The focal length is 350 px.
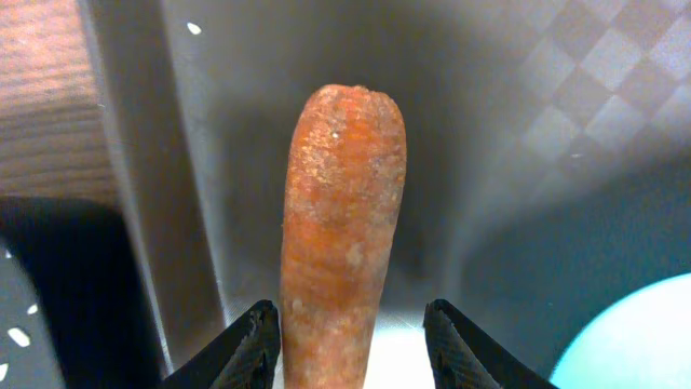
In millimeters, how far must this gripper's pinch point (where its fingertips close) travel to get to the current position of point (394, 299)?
18

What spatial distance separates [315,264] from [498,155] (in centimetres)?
6.0

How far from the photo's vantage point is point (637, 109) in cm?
9.5

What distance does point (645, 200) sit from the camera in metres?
0.10

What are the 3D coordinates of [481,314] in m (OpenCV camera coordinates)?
(0.040, 0.036, 0.105)

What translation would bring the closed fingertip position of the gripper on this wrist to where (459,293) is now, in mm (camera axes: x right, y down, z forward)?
(34, -4, 9)

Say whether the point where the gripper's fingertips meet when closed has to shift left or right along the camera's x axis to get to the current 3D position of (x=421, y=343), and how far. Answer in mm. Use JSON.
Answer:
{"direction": "right", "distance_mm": 23}

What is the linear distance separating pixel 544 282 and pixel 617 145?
43mm

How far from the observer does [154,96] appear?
0.333 ft

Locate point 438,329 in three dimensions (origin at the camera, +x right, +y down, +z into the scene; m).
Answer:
(0.020, 0.030, 0.078)

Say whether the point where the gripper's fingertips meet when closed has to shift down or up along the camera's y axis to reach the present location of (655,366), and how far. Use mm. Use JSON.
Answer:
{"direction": "down", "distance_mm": 17}

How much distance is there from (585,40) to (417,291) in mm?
83

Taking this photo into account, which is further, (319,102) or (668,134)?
(668,134)

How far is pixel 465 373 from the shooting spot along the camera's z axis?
61 mm

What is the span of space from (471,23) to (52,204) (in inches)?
5.33

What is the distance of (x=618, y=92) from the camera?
0.10 meters

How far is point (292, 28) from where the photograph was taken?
9.7 centimetres

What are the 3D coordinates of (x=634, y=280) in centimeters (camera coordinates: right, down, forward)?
(8.3, 2.5, 10.1)

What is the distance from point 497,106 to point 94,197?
0.12 m

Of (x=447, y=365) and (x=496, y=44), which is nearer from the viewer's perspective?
(x=447, y=365)

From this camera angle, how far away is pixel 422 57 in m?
0.10

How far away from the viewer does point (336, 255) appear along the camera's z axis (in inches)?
3.02

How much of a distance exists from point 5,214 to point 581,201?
0.568ft

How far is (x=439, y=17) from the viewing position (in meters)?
0.10

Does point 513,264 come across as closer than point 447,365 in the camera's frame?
No
